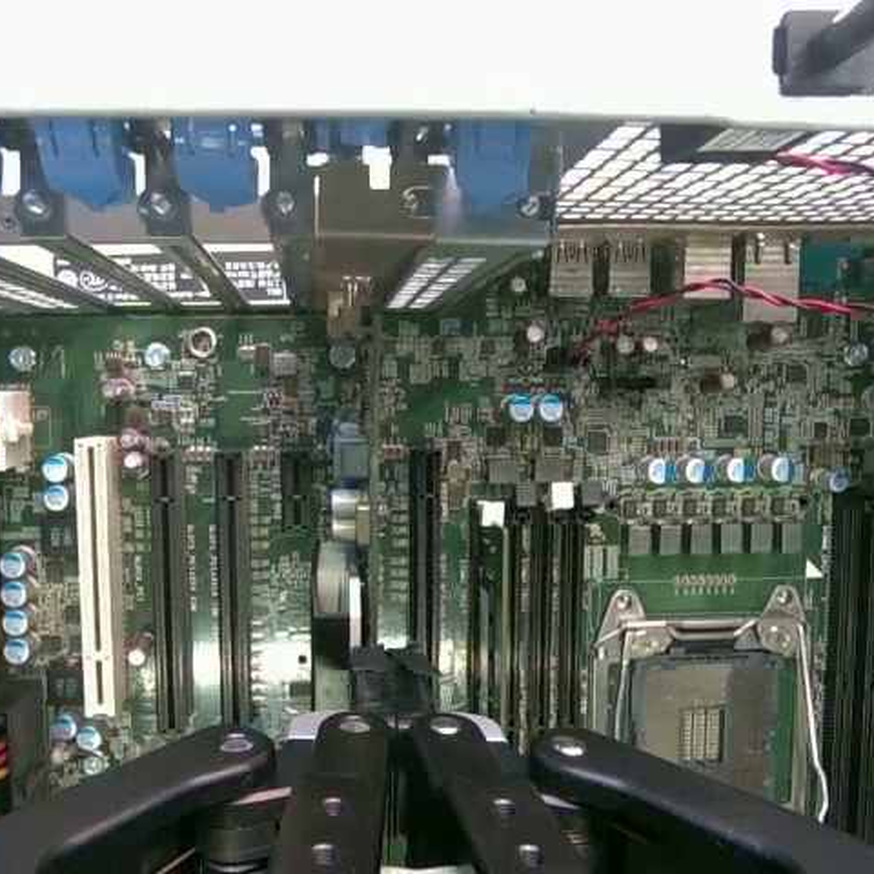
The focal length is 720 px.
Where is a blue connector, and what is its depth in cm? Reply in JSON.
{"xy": [86, 162], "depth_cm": 10.3}
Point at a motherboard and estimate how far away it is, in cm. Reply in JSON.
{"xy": [612, 527], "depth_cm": 23.5}
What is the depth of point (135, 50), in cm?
7.5
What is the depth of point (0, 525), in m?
0.224
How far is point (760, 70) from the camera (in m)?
0.079
